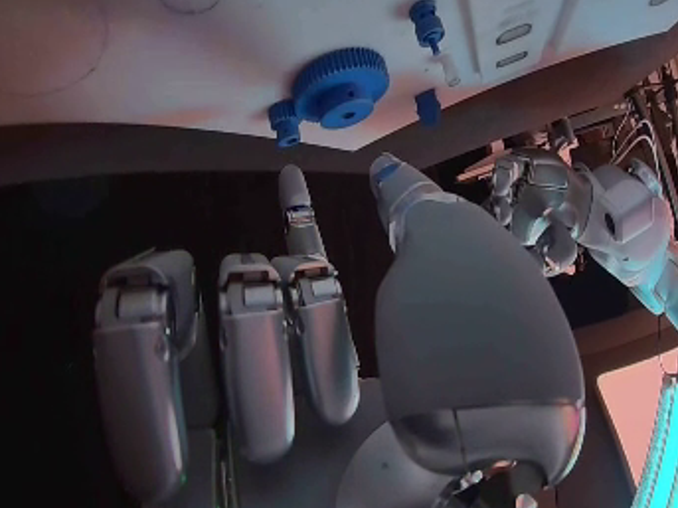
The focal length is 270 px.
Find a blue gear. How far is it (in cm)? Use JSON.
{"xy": [339, 89], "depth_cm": 14.3}
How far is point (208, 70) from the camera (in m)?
0.106
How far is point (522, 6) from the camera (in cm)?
10.8
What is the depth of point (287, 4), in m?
0.089
